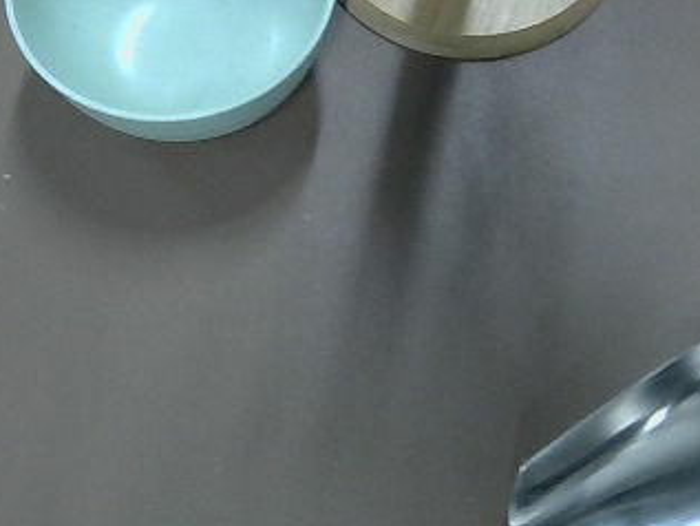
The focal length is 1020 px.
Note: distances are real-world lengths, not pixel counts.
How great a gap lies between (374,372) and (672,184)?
15.6cm

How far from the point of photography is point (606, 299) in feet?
1.398

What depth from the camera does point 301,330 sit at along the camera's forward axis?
0.423m

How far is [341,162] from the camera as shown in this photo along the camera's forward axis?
1.481 feet

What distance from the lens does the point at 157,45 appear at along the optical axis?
465 mm

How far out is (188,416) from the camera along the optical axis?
1.347 feet

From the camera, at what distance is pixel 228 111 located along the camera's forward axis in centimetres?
39.8

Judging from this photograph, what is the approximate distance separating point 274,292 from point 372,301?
4.1 cm

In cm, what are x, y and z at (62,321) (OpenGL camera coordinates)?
(-11.9, -2.4, -42.6)

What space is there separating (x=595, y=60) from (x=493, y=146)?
66mm

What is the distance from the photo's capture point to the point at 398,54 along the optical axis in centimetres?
47.1

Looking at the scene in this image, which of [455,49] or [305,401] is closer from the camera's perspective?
[305,401]

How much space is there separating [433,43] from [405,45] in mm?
14

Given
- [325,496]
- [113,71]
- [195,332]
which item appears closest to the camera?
[325,496]

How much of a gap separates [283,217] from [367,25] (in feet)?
0.338

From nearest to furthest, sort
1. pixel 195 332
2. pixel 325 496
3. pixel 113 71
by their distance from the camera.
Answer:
pixel 325 496, pixel 195 332, pixel 113 71

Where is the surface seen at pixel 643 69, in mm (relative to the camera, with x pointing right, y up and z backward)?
(134, 88, -467)

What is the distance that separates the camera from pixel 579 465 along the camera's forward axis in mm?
384

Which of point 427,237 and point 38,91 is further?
point 38,91

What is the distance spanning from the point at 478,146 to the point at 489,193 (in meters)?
0.023

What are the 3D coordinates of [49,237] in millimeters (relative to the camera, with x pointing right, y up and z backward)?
(-128, 11, -440)

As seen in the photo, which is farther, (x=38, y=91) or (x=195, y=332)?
(x=38, y=91)

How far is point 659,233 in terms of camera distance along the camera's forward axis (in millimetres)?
437
